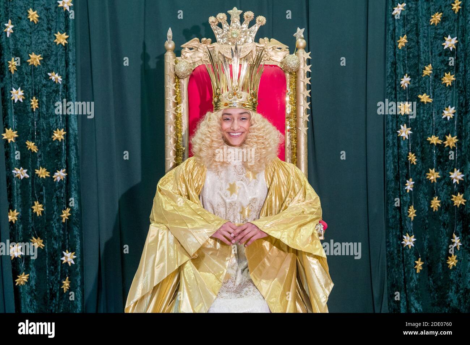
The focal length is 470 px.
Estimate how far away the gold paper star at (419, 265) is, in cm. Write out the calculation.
Opposite edges: (420, 257), (416, 273)
Physical span ≈ 10.7 cm
Span in pixels = √((420 − 416)² + (273 − 257)²) = 16 px
Depth = focal length × physical span / span in pixels = 470 × 10.7 / 16 = 314.3 cm
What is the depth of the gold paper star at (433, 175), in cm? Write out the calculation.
Opposite edges: (429, 169), (439, 177)
Physical span ≈ 9.3 cm
Span in pixels = √((439 − 429)² + (177 − 169)²) = 13 px
Depth = focal length × physical span / span in pixels = 470 × 9.3 / 13 = 336.2 cm
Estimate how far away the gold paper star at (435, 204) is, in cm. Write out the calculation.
Opposite edges: (435, 196), (435, 211)
Physical span ≈ 10.0 cm
Span in pixels = 211 − 196 = 15 px
Depth = focal length × physical span / span in pixels = 470 × 10.0 / 15 = 313.3 cm
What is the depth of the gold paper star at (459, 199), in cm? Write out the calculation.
Opposite edges: (453, 204), (465, 200)
Physical span ≈ 9.0 cm
Span in pixels = √((465 − 453)² + (204 − 200)²) = 13 px
Depth = focal length × physical span / span in pixels = 470 × 9.0 / 13 = 325.4 cm
